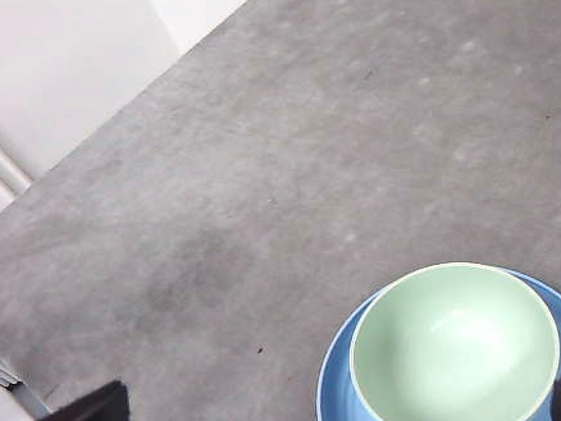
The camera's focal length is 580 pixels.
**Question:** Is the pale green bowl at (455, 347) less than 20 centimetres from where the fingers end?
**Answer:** Nope.

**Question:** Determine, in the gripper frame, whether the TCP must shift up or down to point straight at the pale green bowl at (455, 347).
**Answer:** Down.

